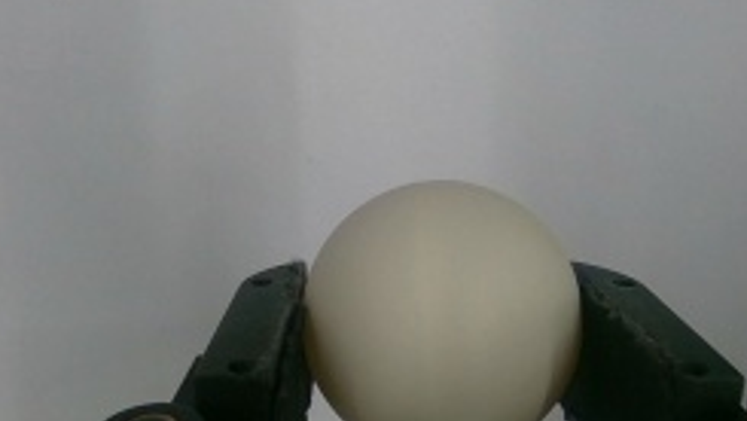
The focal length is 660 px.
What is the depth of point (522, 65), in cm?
23.9
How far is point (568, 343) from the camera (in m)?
0.08
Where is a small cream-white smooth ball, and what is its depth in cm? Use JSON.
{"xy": [443, 297], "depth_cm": 7.6}
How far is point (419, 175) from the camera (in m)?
0.25
